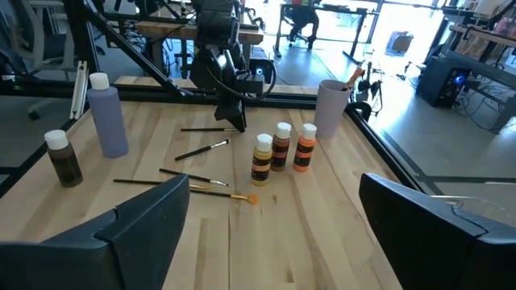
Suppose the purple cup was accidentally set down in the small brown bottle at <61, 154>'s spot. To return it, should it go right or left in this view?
Right
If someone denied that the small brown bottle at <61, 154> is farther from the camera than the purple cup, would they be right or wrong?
Right
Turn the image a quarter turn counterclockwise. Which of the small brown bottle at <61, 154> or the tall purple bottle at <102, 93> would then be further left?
The tall purple bottle
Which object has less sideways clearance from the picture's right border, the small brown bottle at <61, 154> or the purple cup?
The purple cup
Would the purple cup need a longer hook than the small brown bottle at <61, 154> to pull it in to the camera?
Yes
